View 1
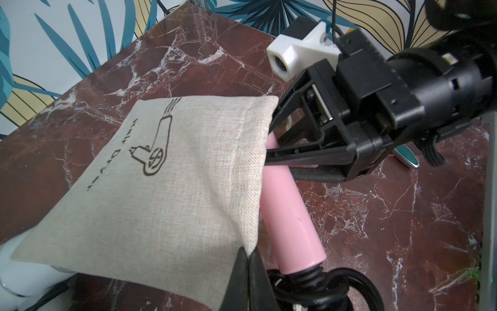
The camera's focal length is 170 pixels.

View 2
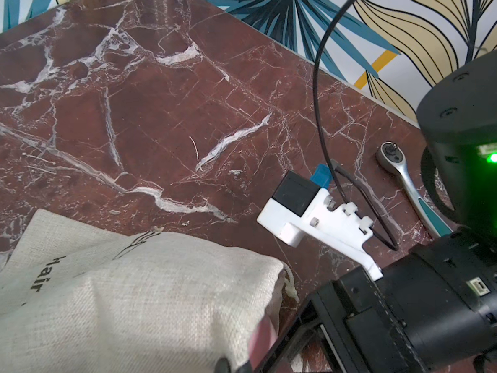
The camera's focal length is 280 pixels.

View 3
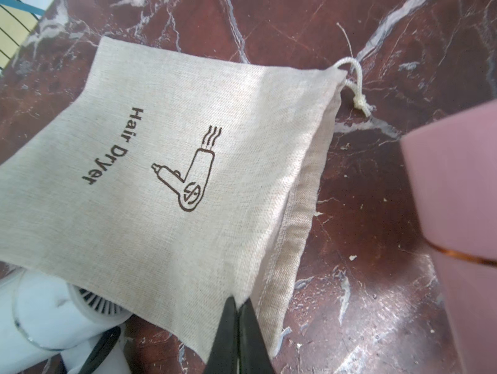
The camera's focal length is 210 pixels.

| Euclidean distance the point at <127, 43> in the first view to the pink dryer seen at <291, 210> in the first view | 54.4 centimeters |
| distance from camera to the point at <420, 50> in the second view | 42.3 centimeters |
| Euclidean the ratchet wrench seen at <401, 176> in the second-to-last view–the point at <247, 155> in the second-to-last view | 18.7 centimeters |
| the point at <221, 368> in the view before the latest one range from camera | 8.2 centimeters |
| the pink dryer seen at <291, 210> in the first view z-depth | 12.0 centimeters |
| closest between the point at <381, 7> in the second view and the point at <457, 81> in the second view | the point at <457, 81> in the second view |
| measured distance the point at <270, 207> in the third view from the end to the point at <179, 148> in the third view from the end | 9.0 centimeters |
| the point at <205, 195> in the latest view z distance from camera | 16.9 centimeters |
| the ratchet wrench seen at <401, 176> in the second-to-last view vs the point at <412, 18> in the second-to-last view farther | the point at <412, 18> in the second-to-last view |
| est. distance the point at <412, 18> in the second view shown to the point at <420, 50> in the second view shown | 4.2 centimeters |
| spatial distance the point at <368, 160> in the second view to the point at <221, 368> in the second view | 33.7 centimeters |
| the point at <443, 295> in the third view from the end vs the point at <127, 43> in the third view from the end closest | the point at <443, 295> in the third view from the end |
